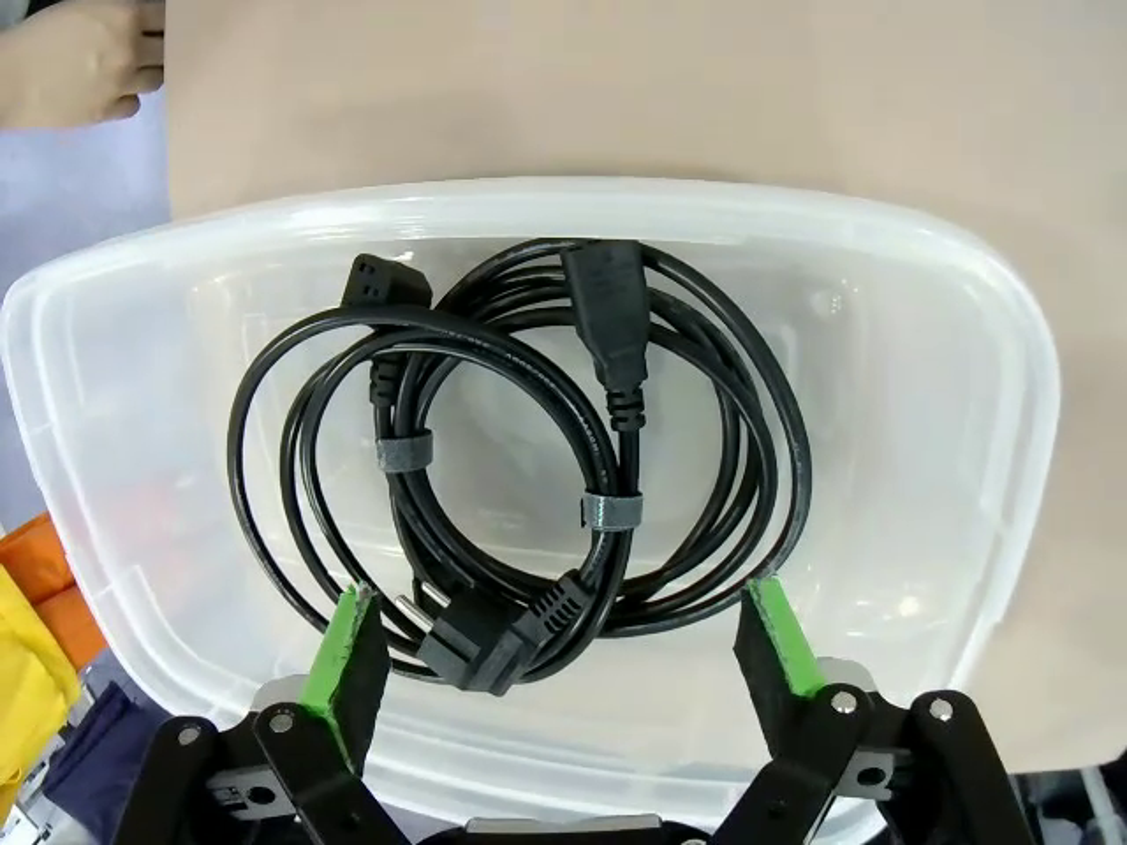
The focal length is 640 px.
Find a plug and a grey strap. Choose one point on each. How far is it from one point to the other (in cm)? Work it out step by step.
Plug: pixel (604, 271), depth ≈ 18.0 cm
Grey strap: pixel (604, 511), depth ≈ 20.3 cm
Difference across the image ≈ 7.1 cm
Depth difference = 20.3 - 18.0 = 2.3 cm
Straight-line distance = sqrt(difference across the image^2 + depth difference^2) = sqrt(7.1^2 + 2.3^2) = 7.5 cm
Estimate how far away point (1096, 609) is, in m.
0.24
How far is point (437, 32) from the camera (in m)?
0.21
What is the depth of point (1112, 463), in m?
0.21
